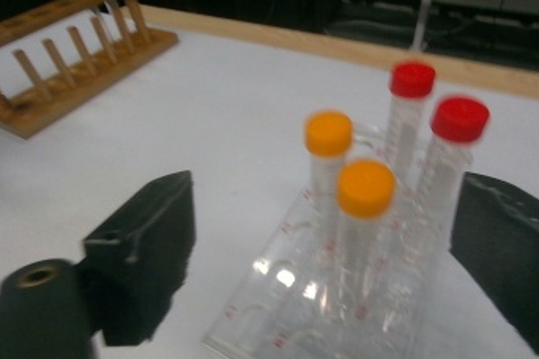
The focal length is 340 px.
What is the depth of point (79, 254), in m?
0.249
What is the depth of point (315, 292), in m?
0.184
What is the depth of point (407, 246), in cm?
16.9
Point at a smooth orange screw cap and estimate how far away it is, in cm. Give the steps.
Position in the image: (364, 192)
Endpoints: (366, 159), (366, 218)
Span in pixels = 218 - 159 = 59 px
Physical span ≈ 2.1 cm
Distance = focal length · physical span / span in pixels = 340 · 2.1 / 59 = 12.1 cm
